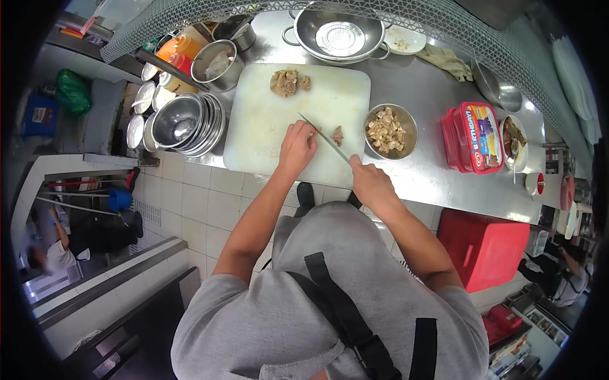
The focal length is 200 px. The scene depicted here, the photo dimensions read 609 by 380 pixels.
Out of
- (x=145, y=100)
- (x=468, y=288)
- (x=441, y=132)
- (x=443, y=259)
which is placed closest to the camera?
(x=443, y=259)

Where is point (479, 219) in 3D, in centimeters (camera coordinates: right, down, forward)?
(103.1, 19.4, 82.9)

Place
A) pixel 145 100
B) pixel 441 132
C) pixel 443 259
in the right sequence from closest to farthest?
pixel 443 259, pixel 441 132, pixel 145 100

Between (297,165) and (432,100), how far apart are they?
1.597 ft

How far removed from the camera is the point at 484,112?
1.165 feet

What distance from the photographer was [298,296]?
0.643 feet

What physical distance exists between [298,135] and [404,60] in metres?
0.47

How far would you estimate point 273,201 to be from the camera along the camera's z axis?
16.35 inches

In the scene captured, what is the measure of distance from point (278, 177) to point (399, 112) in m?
0.39

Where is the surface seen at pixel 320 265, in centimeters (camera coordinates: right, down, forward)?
(1.5, 9.8, 23.3)

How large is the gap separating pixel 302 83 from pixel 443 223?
141.4 cm

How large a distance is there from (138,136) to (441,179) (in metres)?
1.22

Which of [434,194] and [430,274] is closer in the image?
[430,274]

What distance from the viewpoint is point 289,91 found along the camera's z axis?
481 mm

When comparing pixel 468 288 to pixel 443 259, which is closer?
pixel 443 259

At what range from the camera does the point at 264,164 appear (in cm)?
52.5

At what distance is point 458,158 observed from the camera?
0.43 meters

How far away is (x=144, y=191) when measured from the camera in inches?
61.00

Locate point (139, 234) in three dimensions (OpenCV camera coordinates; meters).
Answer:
(-2.029, 0.557, 1.637)

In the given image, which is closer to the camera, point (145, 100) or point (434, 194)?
point (434, 194)

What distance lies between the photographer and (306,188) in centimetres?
135.4

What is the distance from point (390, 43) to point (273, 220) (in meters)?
0.66

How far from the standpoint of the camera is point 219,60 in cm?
49.6
